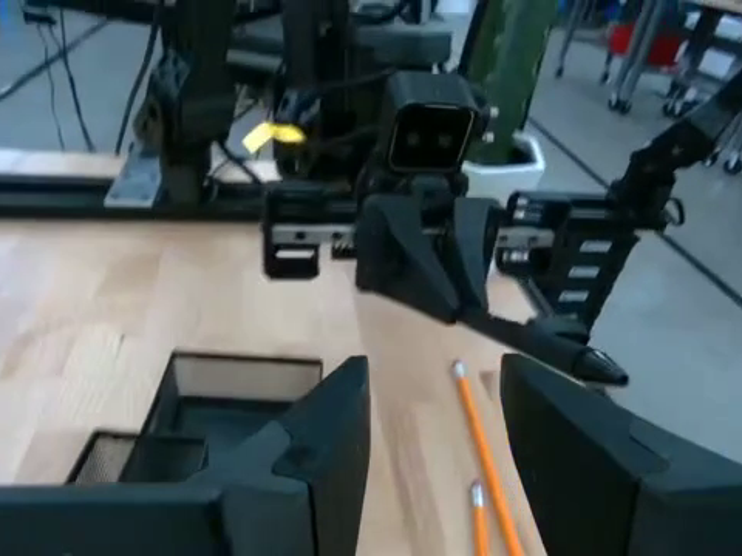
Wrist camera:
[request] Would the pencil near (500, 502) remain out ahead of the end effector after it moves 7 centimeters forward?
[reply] Yes
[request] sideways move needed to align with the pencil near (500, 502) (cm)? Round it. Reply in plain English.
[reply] It's 6 centimeters to the right.
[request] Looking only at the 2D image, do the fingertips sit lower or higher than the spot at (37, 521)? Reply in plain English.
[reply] The fingertips are higher in the 2D image.
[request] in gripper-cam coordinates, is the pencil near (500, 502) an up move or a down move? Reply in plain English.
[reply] Down in the wrist-cam view.
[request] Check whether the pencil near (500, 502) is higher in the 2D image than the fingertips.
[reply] No.
